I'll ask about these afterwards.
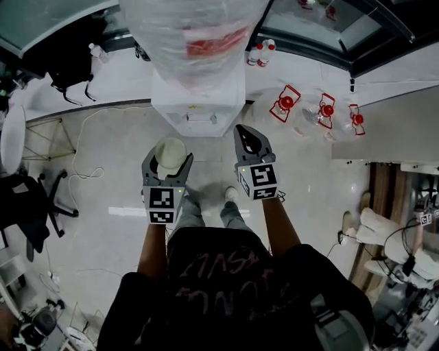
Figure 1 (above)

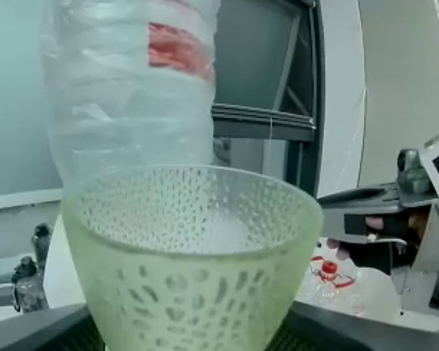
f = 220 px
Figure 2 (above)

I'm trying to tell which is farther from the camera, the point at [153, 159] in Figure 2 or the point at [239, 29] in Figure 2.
point at [239, 29] in Figure 2
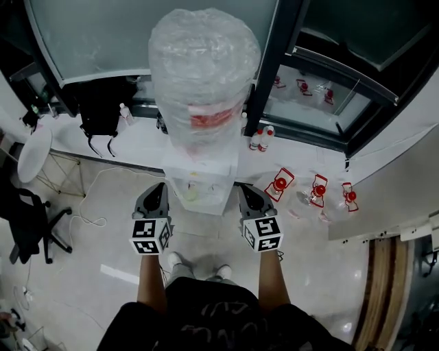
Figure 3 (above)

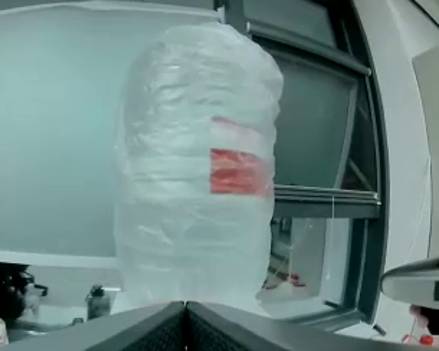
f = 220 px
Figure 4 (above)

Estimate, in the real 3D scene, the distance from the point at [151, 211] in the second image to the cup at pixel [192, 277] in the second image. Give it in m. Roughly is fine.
0.06
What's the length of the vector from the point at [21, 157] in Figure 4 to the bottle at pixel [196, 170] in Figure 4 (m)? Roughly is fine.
0.87
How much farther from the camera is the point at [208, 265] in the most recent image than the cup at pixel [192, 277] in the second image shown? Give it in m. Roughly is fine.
0.20
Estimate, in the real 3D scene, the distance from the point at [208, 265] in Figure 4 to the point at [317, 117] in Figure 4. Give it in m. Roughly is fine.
1.24
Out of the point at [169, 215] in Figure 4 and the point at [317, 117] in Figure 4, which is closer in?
point at [169, 215] in Figure 4
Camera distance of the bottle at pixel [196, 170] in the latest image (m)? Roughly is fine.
0.26
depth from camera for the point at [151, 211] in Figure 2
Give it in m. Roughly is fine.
0.09
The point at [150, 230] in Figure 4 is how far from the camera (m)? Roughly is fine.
0.25
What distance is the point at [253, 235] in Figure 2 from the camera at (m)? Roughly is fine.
0.10
